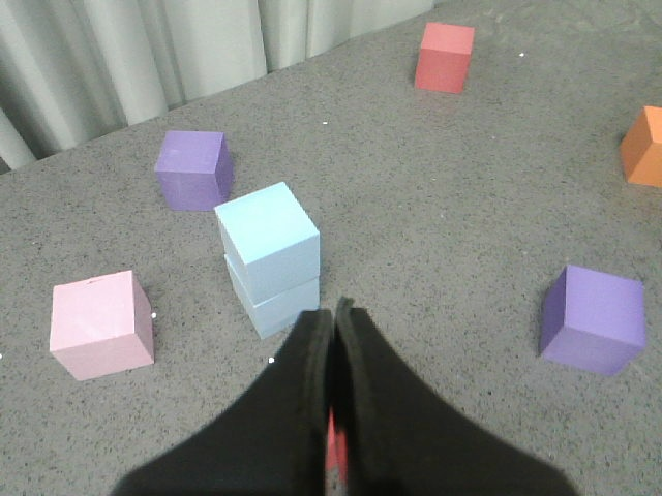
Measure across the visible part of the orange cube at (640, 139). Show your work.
Real size ≈ 8.0 cm
Endpoints: (640, 111), (640, 184)
Size in the image = 184 - 111 = 73 px
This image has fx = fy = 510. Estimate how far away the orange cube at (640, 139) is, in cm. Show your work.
Depth = focal length × real size / size in the image = 510 × 8.0 / 73 = 55.9 cm
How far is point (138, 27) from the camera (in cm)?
56.5
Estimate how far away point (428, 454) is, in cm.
6.1
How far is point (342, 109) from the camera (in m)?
0.647
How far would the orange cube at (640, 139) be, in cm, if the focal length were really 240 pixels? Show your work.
Depth = focal length × real size / size in the image = 240 × 8.0 / 73 = 26.3 cm
